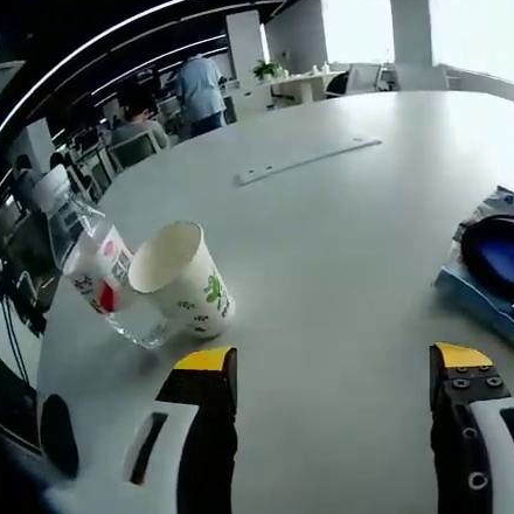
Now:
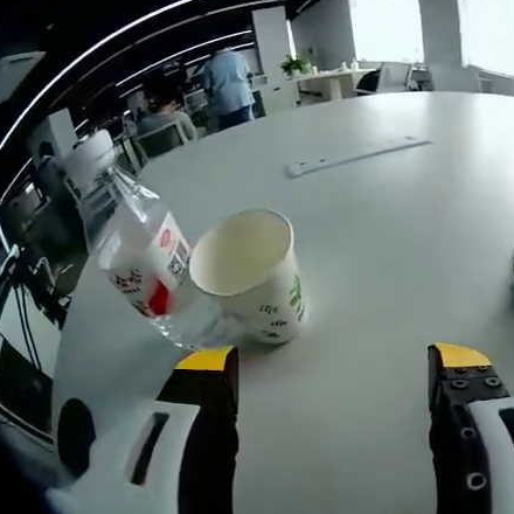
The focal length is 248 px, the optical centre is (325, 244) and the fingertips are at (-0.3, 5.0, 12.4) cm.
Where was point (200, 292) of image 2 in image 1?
[134, 291]
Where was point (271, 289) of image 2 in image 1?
[184, 286]
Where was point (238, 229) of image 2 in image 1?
[165, 238]
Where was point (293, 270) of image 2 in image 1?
[208, 271]
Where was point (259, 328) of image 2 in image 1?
[187, 323]
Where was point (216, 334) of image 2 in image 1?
[160, 330]
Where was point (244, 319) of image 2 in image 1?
[174, 315]
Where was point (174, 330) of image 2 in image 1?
[127, 327]
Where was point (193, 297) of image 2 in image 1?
[134, 296]
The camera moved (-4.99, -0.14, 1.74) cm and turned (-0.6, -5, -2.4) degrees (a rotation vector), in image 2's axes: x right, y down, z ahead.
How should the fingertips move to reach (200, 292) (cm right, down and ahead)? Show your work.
In image 1: (134, 291)
Lens distortion: too large to triangulate
Estimated depth ≈ 14.8 cm
Right of the camera ≈ -8.4 cm
Down from the camera ≈ 3.2 cm
Offset = (right, down, depth) - fingertips = (-8.4, 3.2, 14.8) - (-0.3, 5.0, 12.4) = (-8.1, -1.8, 2.4) cm
If I closed now, would that point be between the fingertips? no
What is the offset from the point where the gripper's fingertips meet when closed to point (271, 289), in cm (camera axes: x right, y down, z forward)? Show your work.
In image 1: (184, 286)
Lens distortion: too large to triangulate
Estimated depth ≈ 13.1 cm
Right of the camera = (x - centre x) * depth / focal length = (271 - 325) * 13.1 / 248 = -2.9 cm
Down from the camera = (y - centre y) * depth / focal length = (289 - 244) * 13.1 / 248 = 2.4 cm
Offset = (right, down, depth) - fingertips = (-2.9, 2.4, 13.1) - (-0.3, 5.0, 12.4) = (-2.6, -2.6, 0.7) cm
If I closed now, would that point be between the fingertips? no
